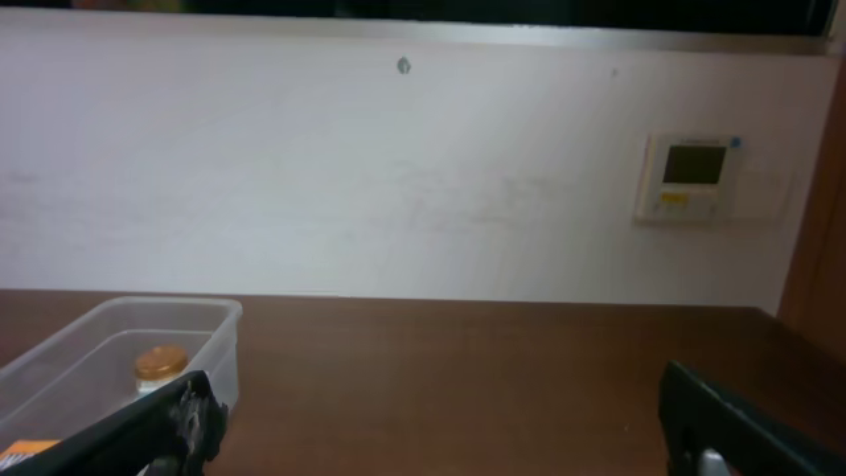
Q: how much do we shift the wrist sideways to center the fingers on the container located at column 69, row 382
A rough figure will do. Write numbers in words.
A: Left: twenty-nine centimetres
